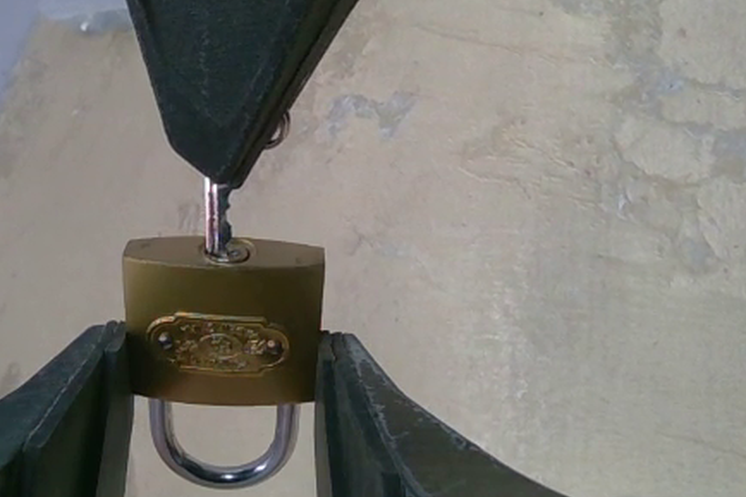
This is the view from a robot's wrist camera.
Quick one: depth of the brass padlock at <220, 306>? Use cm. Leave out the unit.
13.3
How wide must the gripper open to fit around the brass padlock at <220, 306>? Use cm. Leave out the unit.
3.5
